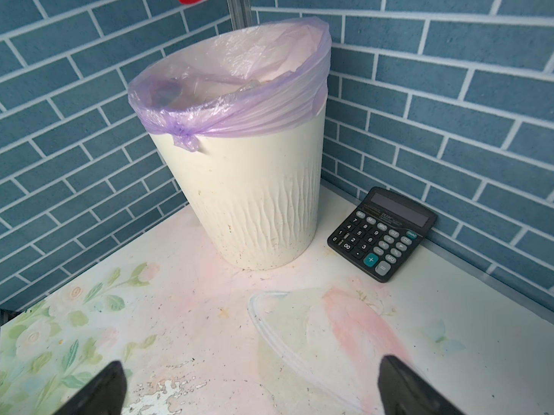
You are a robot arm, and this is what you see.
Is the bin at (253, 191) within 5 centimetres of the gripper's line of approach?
Yes.

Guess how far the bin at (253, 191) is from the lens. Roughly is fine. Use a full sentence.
From the viewpoint of this photo, the bin at (253, 191) is 33 centimetres away.

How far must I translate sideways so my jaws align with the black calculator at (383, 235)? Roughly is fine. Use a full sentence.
The side offset from the fingertips to the black calculator at (383, 235) works out to 24 centimetres to the right.

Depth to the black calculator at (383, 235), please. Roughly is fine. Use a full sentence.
Looking through the camera, the black calculator at (383, 235) is about 45 centimetres away.

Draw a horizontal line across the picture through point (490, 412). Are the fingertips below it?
No.

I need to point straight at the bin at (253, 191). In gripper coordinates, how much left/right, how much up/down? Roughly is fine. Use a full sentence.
In the gripper's own frame, pointing the fingers straight at the bin at (253, 191) calls for a shift of 1 centimetre to the right and 3 centimetres down.

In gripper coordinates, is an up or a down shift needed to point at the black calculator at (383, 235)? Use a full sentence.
In the gripper frame, the vertical direction toward the black calculator at (383, 235) is down.

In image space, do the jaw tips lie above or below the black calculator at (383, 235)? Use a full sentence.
In the photo, the jaw tips are below the black calculator at (383, 235).

